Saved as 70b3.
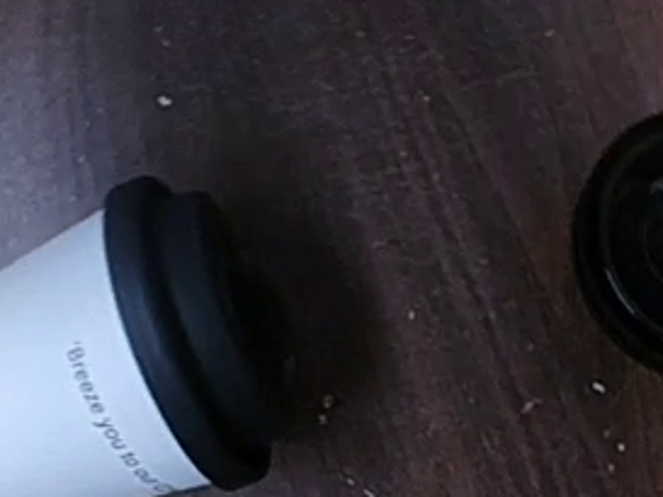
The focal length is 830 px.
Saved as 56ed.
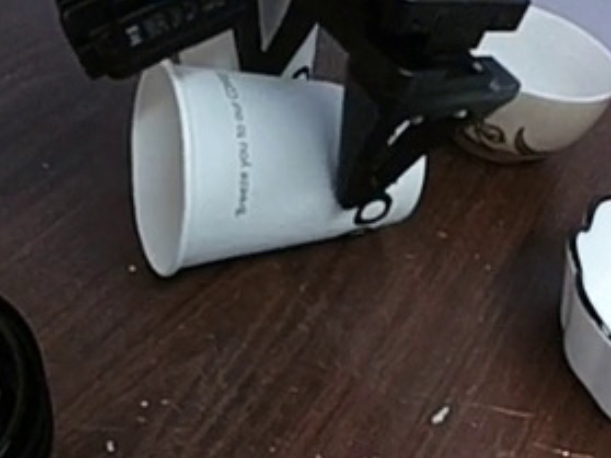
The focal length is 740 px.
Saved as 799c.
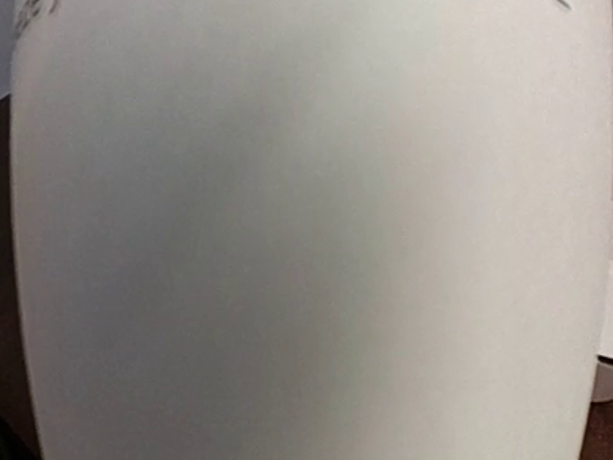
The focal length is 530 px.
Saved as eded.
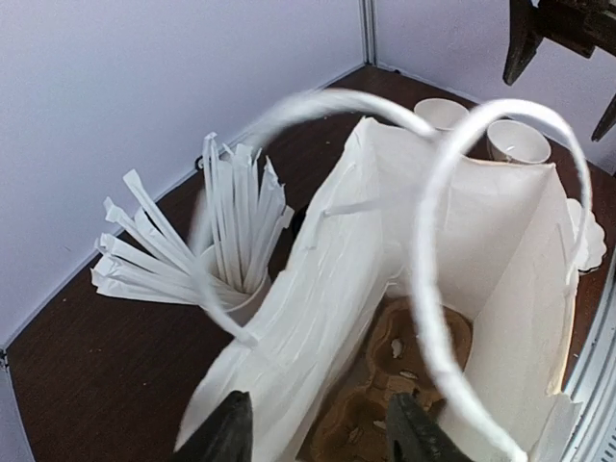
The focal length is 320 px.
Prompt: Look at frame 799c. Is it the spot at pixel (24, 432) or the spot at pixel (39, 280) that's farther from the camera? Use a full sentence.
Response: Of the spot at pixel (24, 432) and the spot at pixel (39, 280), the more remote from the camera is the spot at pixel (24, 432).

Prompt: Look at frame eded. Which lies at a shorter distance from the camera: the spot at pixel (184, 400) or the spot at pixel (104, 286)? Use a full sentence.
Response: Between the spot at pixel (184, 400) and the spot at pixel (104, 286), the one closer to the camera is the spot at pixel (104, 286).

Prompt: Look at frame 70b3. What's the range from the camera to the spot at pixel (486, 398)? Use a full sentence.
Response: The spot at pixel (486, 398) appears at a camera distance of 0.263 m.

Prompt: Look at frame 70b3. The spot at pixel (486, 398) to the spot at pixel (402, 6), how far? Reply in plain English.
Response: Straight-line distance, the spot at pixel (486, 398) to the spot at pixel (402, 6): 0.147 m.

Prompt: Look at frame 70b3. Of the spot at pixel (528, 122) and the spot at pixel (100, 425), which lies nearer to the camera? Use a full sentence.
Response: Measured from the camera, the closer of the spot at pixel (528, 122) and the spot at pixel (100, 425) is the spot at pixel (100, 425).

